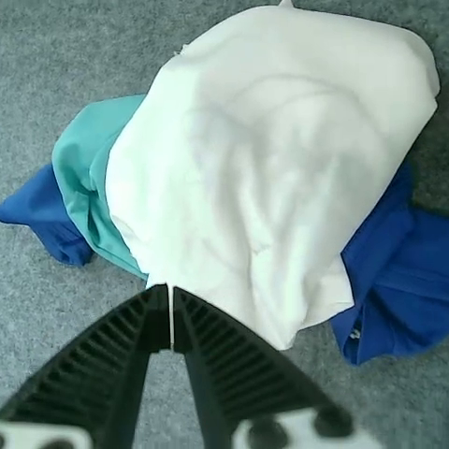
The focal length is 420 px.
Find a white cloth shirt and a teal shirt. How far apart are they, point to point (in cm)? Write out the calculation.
White cloth shirt: at (270, 135), depth: about 24.7 cm
Teal shirt: at (83, 147), depth: about 29.6 cm
Offset in the image plane: about 12.2 cm
Depth offset = 29.6 - 24.7 = 4.9 cm
Total distance = sqrt(offset in the image plane^2 + depth offset^2) = sqrt(12.2^2 + 4.9^2) = 13.1 cm
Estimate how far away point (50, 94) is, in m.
0.39
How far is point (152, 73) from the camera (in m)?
0.35
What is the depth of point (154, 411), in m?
0.32
